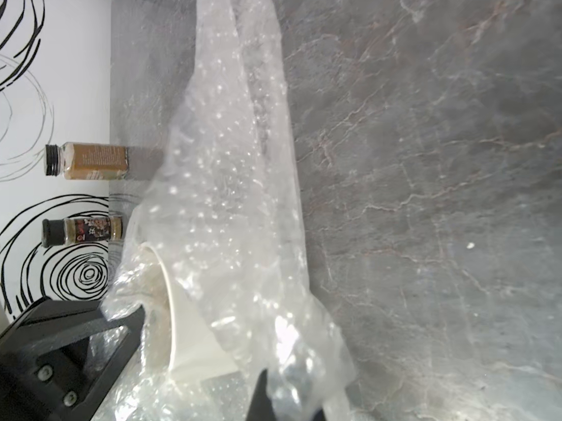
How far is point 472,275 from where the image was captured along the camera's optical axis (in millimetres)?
150

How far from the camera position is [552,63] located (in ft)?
0.41

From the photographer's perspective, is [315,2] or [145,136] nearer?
[315,2]

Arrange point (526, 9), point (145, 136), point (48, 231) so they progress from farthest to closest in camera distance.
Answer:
point (48, 231), point (145, 136), point (526, 9)

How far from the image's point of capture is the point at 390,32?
0.573 feet

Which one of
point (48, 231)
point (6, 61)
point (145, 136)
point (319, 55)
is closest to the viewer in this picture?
point (319, 55)

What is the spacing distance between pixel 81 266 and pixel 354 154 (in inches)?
26.28

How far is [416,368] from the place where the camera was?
0.567 feet

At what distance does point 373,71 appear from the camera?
7.24 inches

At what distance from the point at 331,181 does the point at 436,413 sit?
0.404ft

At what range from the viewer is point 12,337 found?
0.646 feet

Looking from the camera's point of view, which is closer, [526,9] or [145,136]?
[526,9]

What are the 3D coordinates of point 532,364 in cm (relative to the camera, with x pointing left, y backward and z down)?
(-9.8, -13.5, 5.6)

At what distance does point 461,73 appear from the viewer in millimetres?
149

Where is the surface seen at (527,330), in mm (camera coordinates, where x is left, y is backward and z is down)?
(-97, -136, 44)

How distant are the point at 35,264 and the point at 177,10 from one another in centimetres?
52.0

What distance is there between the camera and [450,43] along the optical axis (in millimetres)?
152

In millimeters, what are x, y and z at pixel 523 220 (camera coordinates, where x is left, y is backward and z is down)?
(-96, -134, 3)

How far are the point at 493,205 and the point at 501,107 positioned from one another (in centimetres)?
3.8

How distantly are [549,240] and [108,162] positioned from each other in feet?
1.75

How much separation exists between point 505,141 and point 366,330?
11.5cm

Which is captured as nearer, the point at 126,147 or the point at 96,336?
the point at 96,336

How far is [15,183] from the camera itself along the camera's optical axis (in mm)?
605
